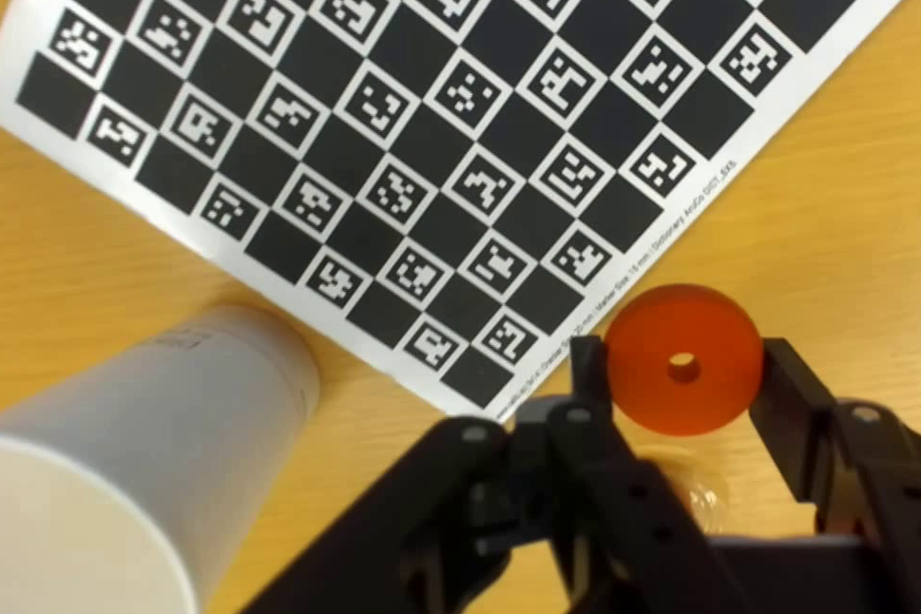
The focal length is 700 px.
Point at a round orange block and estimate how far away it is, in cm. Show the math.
Pixel: (685, 343)
Opposite edges: (680, 286), (689, 435)
Apparent size = sqrt((689 - 680)**2 + (435 - 286)**2) = 149 px
Actual size ~ 3.5 cm
Depth = focal length * actual size / apparent size = 700 * 3.5 / 149 = 16.4 cm
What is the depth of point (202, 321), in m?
0.243
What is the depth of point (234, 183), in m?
0.225
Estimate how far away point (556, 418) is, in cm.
12.5
